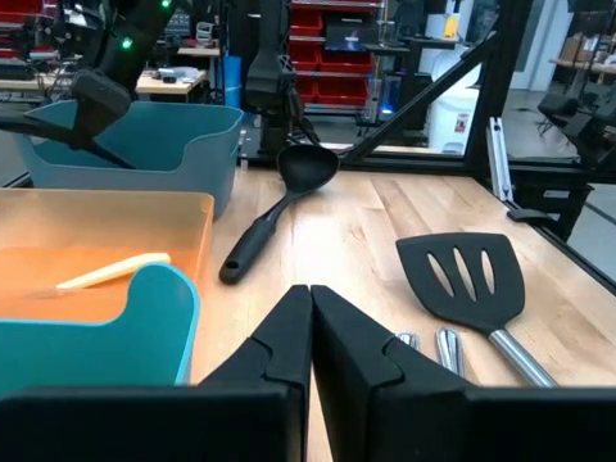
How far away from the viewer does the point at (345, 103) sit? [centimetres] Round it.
407 centimetres
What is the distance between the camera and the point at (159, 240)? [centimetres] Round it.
46 centimetres
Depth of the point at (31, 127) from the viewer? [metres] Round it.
0.45 metres
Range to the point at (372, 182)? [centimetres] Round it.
72 centimetres
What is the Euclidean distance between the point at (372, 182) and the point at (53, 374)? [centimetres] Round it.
57 centimetres
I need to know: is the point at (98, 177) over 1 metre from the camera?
nope
